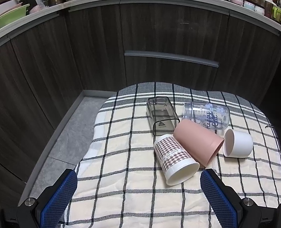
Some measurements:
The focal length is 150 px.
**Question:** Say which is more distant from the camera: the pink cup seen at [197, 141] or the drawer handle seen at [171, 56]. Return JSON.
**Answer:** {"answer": "drawer handle"}

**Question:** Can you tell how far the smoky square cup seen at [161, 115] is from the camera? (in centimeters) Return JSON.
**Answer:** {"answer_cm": 35.9}

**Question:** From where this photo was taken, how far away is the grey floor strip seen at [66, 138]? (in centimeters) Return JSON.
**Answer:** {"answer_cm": 97.4}

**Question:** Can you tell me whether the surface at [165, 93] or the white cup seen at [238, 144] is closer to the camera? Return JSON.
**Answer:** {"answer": "white cup seen at [238, 144]"}

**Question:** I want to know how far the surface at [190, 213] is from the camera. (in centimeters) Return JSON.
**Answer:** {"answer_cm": 24.2}

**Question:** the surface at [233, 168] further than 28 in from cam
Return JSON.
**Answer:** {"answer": false}

